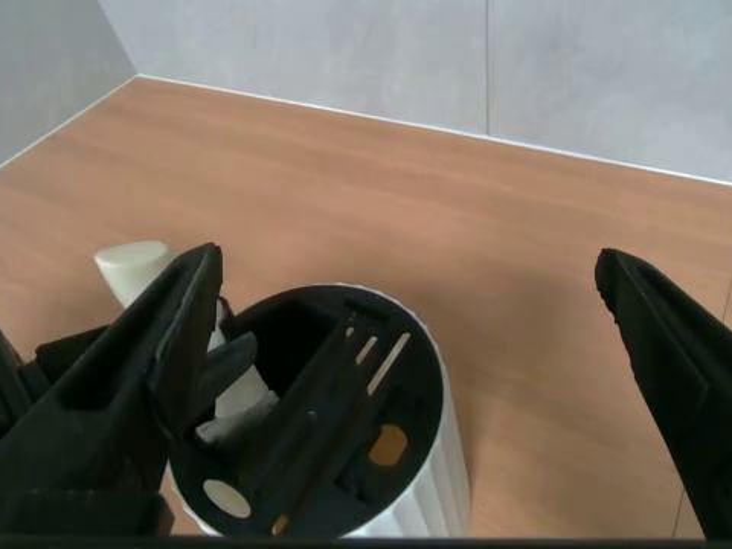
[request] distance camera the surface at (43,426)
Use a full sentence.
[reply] The camera is separated from the surface at (43,426) by 0.076 meters.
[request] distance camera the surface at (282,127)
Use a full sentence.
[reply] The camera is separated from the surface at (282,127) by 0.837 meters.
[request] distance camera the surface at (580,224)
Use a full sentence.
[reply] The camera is separated from the surface at (580,224) by 0.548 meters.
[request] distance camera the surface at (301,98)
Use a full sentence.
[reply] The camera is separated from the surface at (301,98) by 0.817 meters.
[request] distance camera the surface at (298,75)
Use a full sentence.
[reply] The camera is separated from the surface at (298,75) by 0.788 meters.
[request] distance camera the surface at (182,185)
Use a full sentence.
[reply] The camera is separated from the surface at (182,185) by 0.801 meters.
